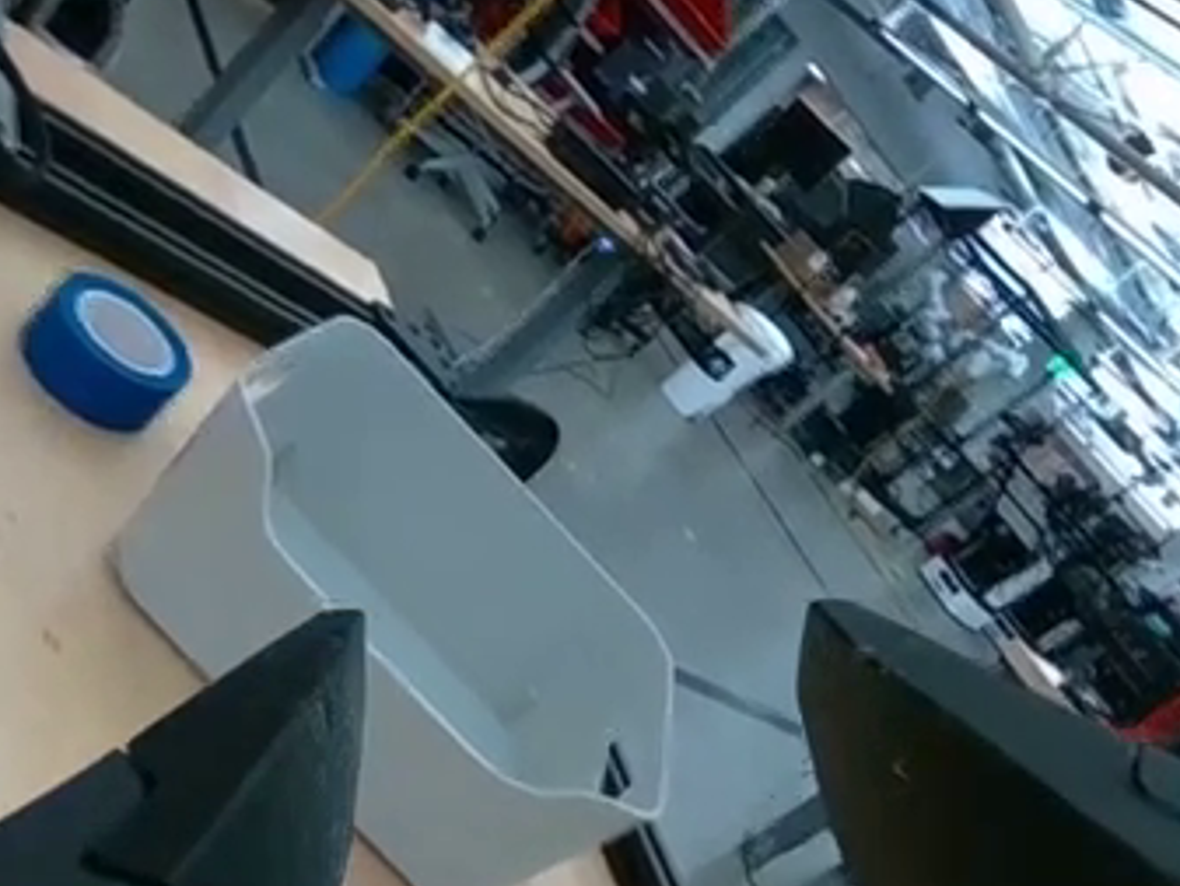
For the blue roll @ x=103, y=344, the width is 2.2 in.
Of the blue roll @ x=103, y=344 and the white bin @ x=337, y=502, the one in front from the camera's view is the blue roll.
The blue roll @ x=103, y=344 and the white bin @ x=337, y=502 sit about 4.7 in from each other.
